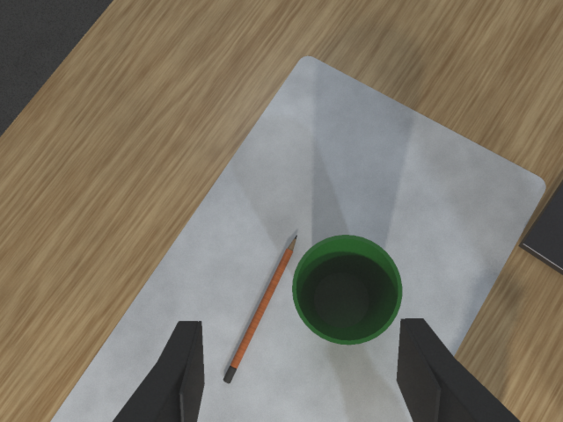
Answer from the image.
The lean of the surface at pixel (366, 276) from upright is 7 deg.
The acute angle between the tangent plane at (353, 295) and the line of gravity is 90 deg.
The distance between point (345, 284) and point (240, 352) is 11.0 cm.
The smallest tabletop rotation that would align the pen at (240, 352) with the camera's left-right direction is 64 deg.
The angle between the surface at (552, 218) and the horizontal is 0 deg.
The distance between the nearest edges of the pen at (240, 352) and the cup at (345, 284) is 2.9 cm.
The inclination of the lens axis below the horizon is 75 deg.
